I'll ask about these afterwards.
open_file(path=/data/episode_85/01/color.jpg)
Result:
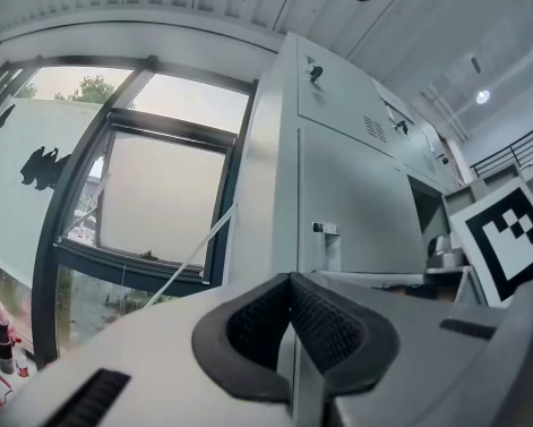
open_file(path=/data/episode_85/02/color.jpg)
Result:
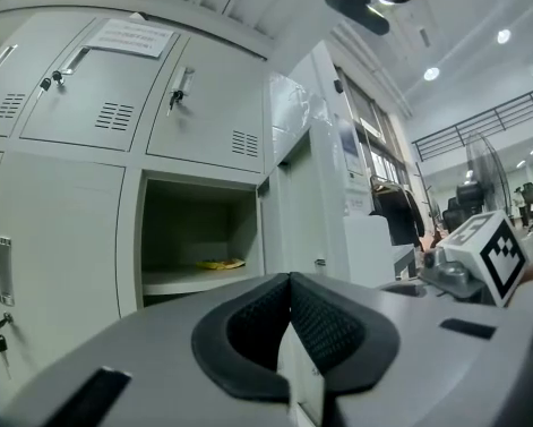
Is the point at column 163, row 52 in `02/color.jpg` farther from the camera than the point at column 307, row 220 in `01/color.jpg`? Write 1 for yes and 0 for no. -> 1
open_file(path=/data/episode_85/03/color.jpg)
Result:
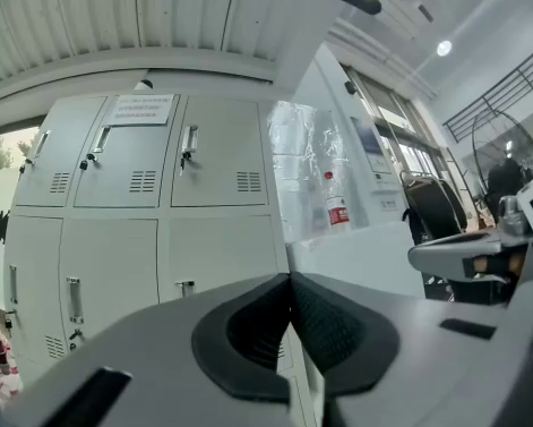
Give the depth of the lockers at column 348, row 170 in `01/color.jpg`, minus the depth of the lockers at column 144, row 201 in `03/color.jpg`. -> -15.3 centimetres
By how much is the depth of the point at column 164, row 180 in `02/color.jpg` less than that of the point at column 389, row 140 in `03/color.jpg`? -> 181.6 centimetres
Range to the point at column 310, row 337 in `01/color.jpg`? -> Approximately 8.6 centimetres
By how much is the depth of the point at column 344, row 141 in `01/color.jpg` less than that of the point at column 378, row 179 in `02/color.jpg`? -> 140.2 centimetres
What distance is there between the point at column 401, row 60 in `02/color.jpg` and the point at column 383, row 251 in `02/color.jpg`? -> Approximately 538.0 centimetres
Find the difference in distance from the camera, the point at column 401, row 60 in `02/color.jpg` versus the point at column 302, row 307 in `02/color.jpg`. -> Approximately 240.7 centimetres
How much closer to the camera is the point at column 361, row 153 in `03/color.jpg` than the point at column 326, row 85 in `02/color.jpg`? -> 28.0 centimetres
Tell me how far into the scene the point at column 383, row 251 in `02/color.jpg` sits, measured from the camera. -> Approximately 56.3 centimetres
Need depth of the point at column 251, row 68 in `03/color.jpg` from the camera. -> Approximately 115.8 centimetres
